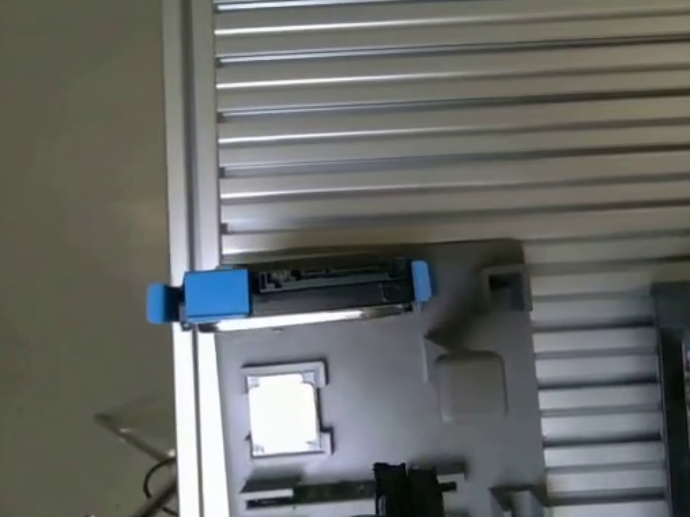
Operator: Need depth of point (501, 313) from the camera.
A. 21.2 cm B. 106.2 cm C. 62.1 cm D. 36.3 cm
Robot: D.
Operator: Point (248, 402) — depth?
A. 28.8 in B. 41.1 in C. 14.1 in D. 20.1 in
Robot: C.
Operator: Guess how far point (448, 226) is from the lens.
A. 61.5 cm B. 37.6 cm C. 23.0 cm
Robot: B.
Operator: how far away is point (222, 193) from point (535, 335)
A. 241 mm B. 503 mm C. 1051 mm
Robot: A.
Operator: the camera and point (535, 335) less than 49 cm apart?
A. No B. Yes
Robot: B.
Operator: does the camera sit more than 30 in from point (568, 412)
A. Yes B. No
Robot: B.
